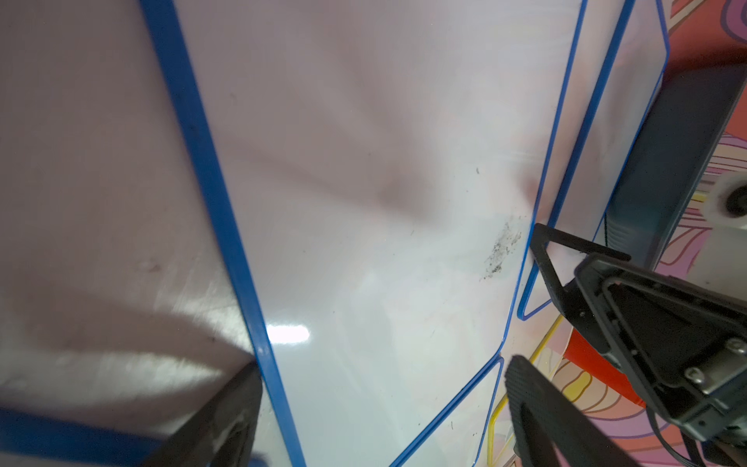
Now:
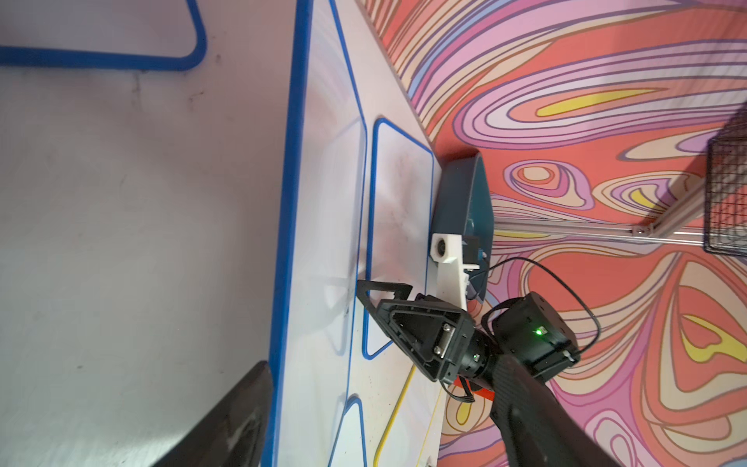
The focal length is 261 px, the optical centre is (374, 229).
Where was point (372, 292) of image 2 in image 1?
[551, 244]
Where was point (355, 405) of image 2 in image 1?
[496, 363]
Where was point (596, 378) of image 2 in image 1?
out of view
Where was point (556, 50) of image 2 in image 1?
out of view
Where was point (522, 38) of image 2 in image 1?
out of view
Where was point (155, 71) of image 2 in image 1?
out of view
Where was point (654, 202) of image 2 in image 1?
out of view
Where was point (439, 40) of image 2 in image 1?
out of view
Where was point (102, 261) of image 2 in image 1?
[329, 123]
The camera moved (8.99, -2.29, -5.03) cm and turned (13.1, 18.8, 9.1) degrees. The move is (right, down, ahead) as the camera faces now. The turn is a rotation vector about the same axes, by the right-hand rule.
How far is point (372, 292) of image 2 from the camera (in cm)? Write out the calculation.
Match in image 1: (551, 244)
Lens distortion: small
With the camera's turn undone = (551, 244) rotated by (-13.1, -18.8, -9.1) degrees = (453, 280)
Shift in x = 453 - 372 = 81 px
Pixels from centre = 453 - 374 = 79 px
Depth = (focal length * move right - pixels from centre * move ahead) / shift = (261 * 8.99 - 79 * (-5.03)) / 81 = (2346.39 - (-397.37)) / 81 = 2743.76 / 81 = 33.9 cm
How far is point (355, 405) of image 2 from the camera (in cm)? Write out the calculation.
Match in image 1: (496, 363)
Lens distortion: small, but non-square pixels can throw off triangulation
Depth by eye: about 33.1 cm
